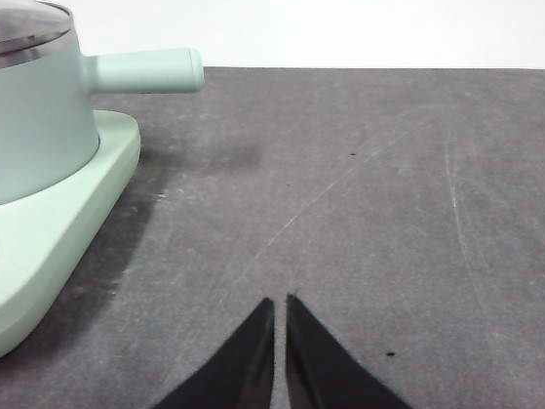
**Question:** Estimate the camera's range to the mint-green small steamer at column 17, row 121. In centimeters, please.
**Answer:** 25.9 cm

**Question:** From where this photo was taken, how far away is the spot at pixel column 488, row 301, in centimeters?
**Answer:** 27.7 cm

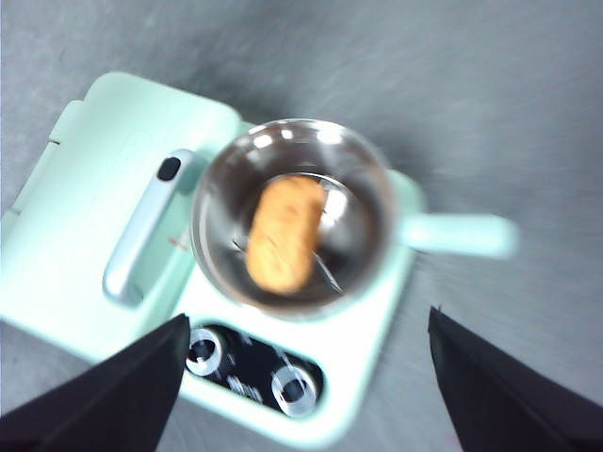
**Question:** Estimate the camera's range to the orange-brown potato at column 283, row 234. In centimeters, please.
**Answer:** 30.7 cm

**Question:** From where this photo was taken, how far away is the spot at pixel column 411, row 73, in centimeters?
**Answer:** 48.9 cm

